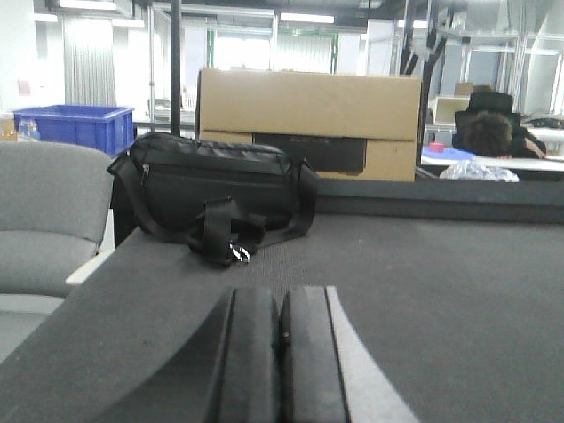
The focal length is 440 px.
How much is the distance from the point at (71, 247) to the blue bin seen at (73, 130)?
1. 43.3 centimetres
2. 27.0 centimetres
1
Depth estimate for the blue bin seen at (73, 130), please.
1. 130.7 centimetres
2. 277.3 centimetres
1
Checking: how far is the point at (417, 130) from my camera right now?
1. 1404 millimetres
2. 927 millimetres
2
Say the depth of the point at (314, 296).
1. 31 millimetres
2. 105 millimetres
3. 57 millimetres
2
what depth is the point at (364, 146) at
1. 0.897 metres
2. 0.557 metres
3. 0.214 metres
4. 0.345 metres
1
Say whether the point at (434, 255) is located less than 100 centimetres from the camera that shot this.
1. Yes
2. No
1
